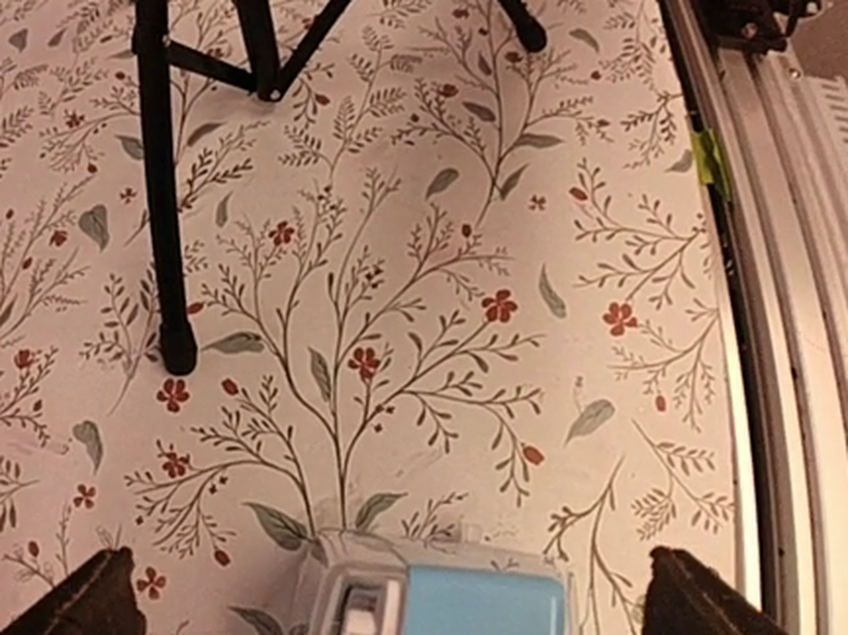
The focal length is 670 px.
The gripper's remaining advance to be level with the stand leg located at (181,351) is 7.7 inches.
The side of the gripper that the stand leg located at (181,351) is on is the left.
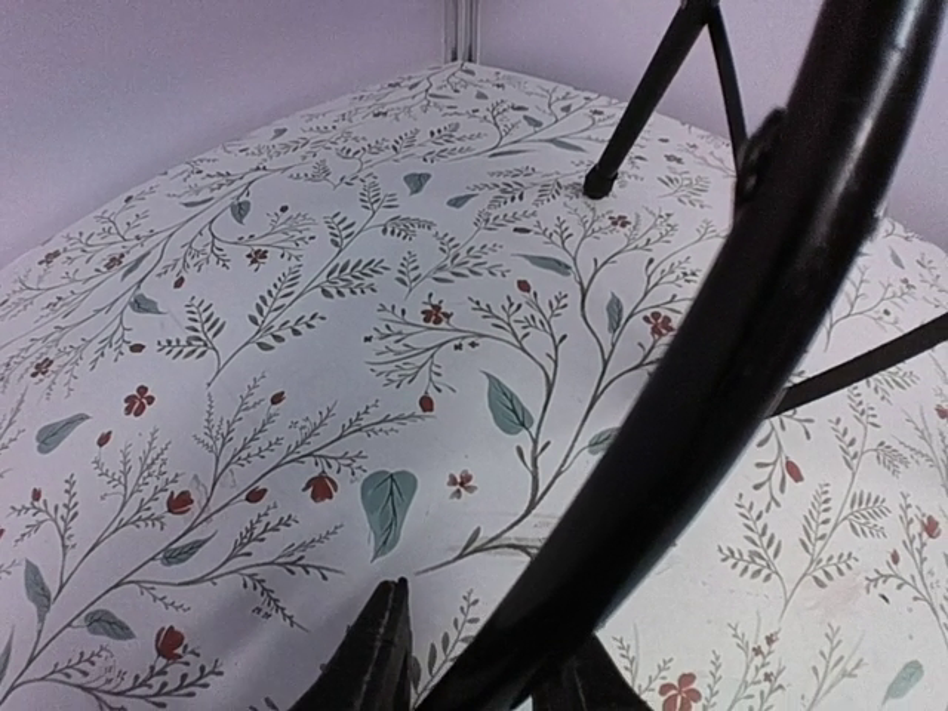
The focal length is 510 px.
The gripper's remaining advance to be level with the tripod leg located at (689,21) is 5.2 inches.
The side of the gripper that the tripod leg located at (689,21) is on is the right.
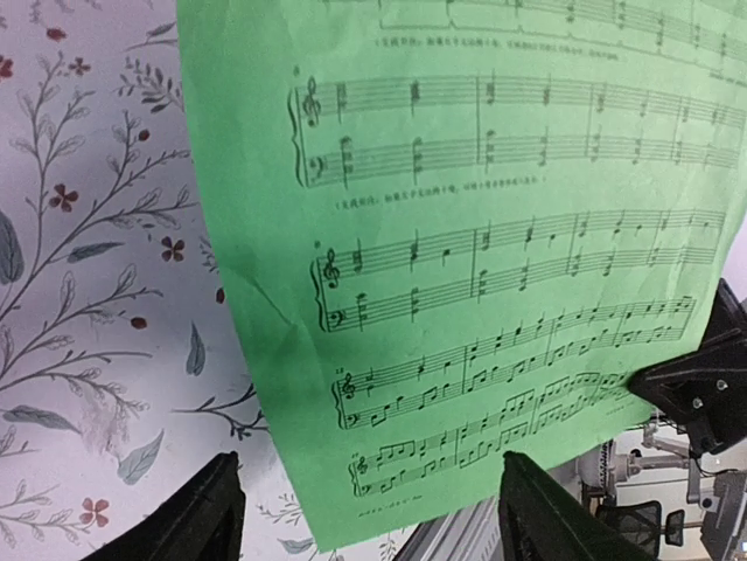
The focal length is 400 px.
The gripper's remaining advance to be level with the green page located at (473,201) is 1.7 inches.
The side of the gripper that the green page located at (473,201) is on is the right.
